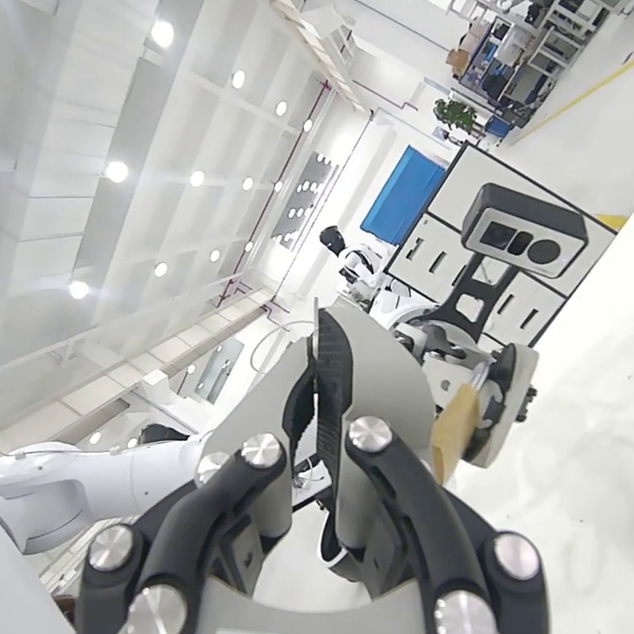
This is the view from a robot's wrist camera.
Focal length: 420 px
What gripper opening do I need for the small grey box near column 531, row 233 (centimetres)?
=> Close to 4.1 cm.
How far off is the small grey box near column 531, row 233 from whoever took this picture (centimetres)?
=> 24.7 cm from the camera.
